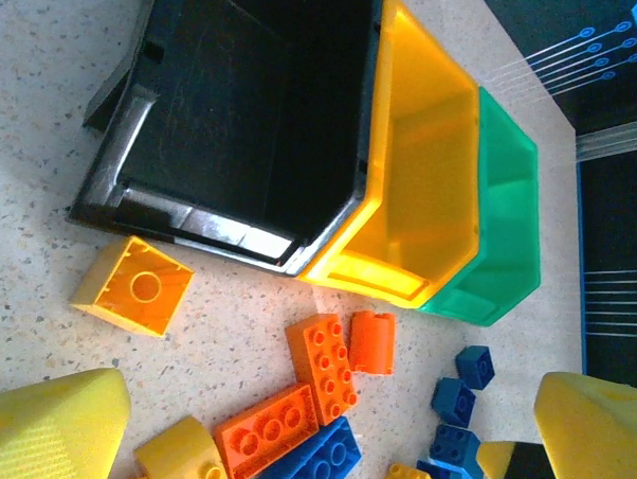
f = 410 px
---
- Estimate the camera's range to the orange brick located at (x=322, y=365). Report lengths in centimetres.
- 26.1 cm.
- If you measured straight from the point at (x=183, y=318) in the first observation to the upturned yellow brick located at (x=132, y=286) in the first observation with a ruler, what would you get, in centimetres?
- 5.6 cm.
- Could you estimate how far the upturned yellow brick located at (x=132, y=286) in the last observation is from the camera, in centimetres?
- 17.3 cm.
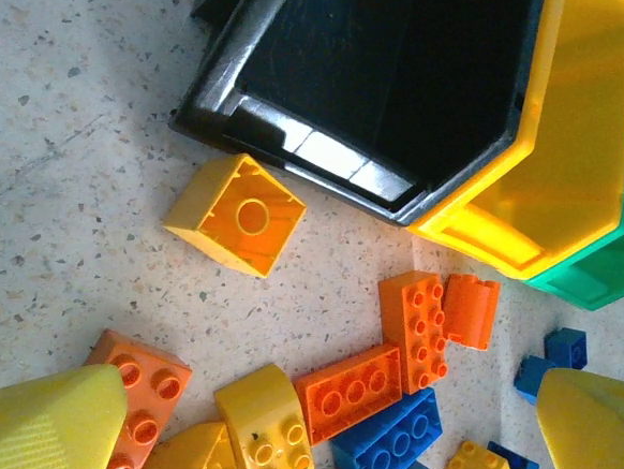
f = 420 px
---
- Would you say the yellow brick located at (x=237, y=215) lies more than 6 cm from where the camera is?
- Yes.
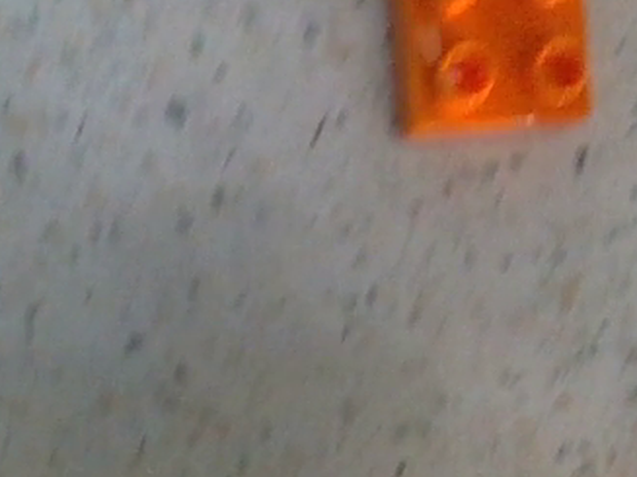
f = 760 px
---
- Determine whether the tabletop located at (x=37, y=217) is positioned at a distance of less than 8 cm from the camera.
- No.
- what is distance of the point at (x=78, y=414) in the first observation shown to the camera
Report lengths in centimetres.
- 7.8 cm.
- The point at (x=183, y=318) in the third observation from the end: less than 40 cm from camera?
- Yes.
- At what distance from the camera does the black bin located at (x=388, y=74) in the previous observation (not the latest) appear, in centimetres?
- 22.9 cm.
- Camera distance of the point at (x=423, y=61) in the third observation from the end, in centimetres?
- 30.0 cm.
